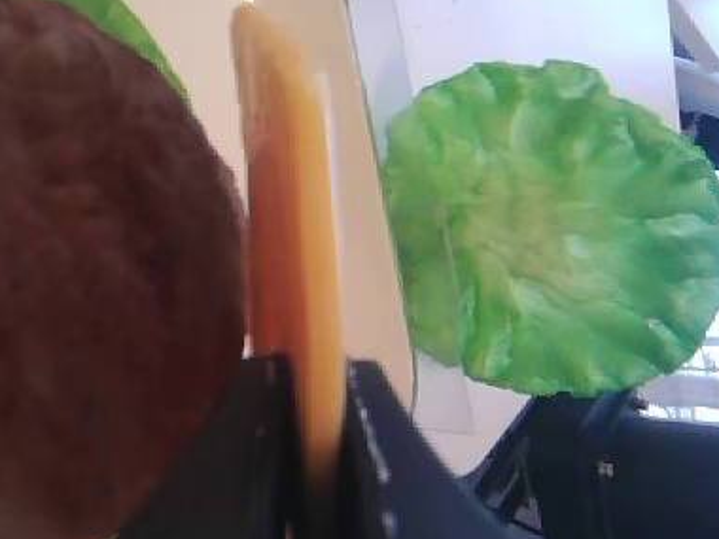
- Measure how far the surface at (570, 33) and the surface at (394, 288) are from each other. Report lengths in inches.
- A straight line from the surface at (570, 33) to the surface at (394, 288) would be 10.2 in long.
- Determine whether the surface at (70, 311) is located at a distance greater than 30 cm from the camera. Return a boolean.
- false
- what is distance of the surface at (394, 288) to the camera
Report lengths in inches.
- In this image, the depth of the surface at (394, 288) is roughly 11.0 in.
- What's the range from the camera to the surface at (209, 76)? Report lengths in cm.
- The surface at (209, 76) has a depth from the camera of 23.7 cm.
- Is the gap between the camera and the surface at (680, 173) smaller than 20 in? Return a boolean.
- true
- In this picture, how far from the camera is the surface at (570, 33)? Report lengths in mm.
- The z-distance from the camera to the surface at (570, 33) is 481 mm.
